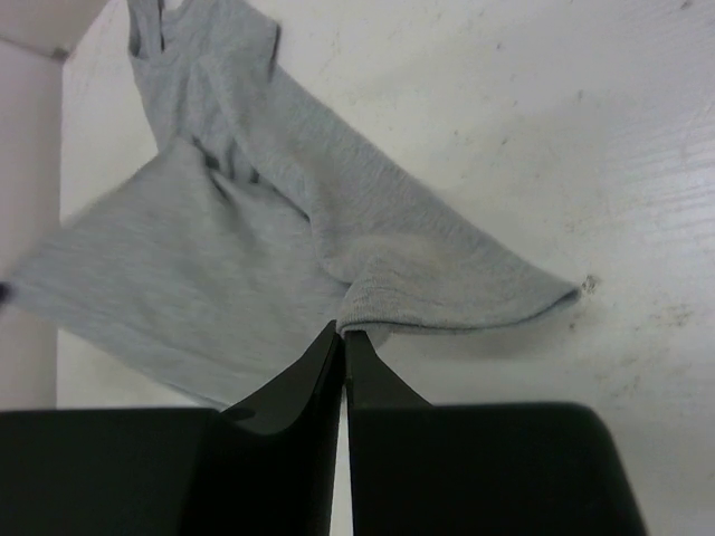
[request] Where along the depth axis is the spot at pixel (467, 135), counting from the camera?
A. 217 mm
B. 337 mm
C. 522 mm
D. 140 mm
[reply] A. 217 mm
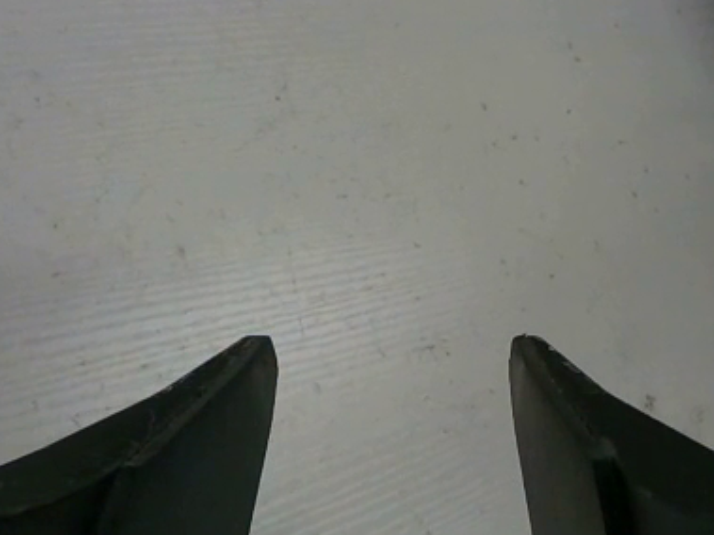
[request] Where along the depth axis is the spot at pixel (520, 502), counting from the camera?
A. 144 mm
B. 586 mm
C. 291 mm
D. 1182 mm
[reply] C. 291 mm
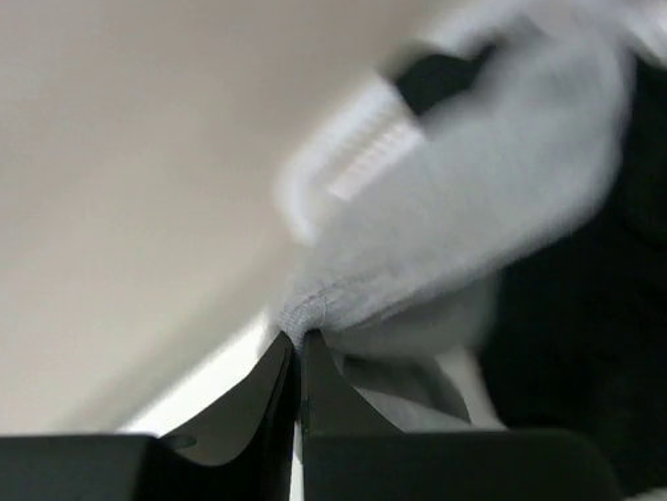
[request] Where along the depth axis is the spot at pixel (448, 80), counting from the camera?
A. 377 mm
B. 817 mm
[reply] A. 377 mm
